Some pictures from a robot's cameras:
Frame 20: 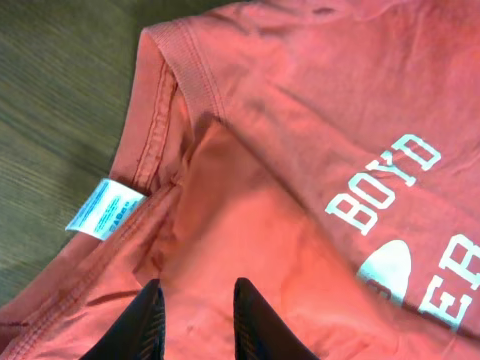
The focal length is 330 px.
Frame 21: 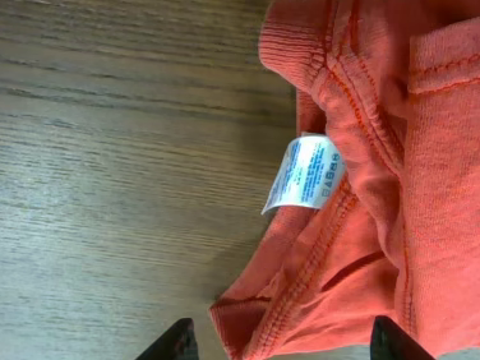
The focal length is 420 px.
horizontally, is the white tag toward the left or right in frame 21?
right
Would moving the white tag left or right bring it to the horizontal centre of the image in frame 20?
right
